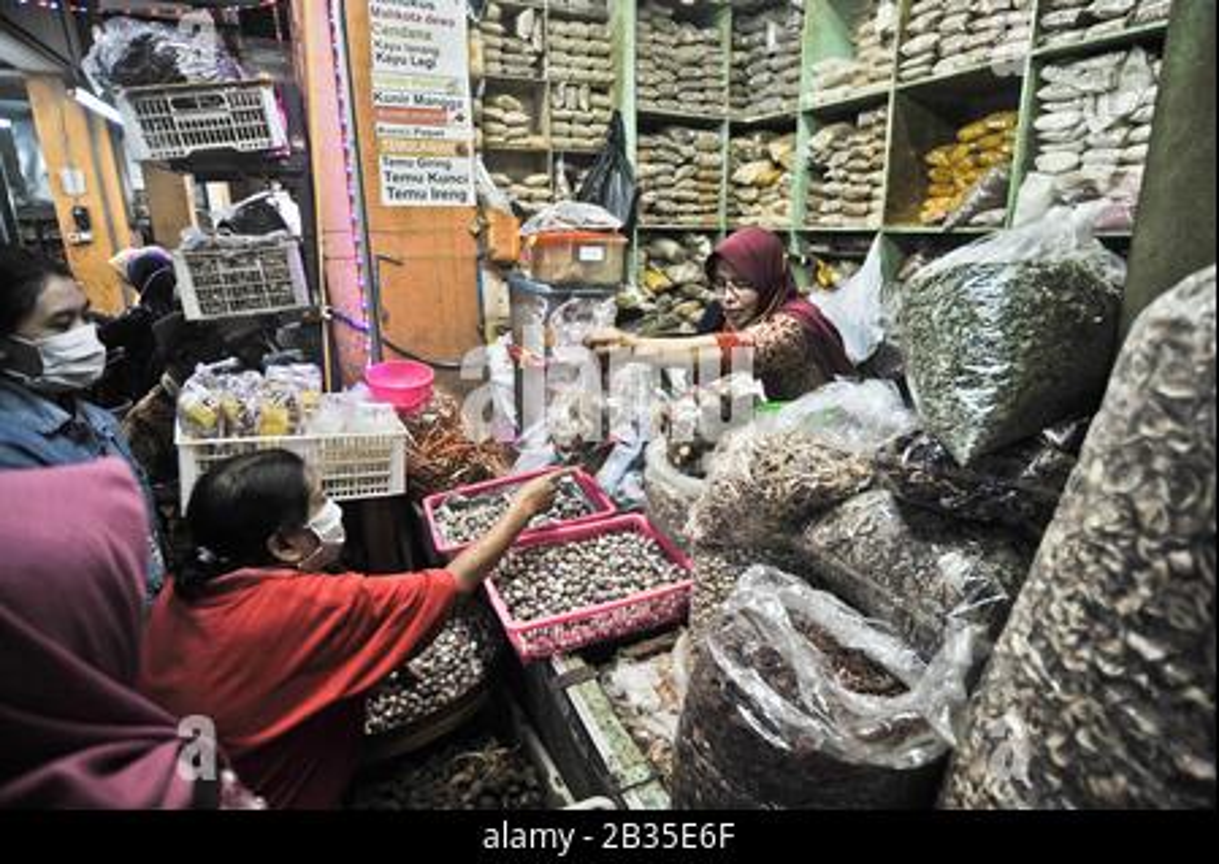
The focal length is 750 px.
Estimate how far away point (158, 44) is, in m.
2.036
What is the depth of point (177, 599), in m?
1.283
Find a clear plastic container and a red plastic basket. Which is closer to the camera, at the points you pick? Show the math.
Clear plastic container: at (578, 258), depth ≈ 265.3 cm
Red plastic basket: at (602, 613), depth ≈ 153.8 cm
Compare the depths: 153.8 < 265.3
Answer: red plastic basket
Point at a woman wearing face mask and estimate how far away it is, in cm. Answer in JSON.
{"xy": [293, 624], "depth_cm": 125.8}
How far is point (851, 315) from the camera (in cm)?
290.1
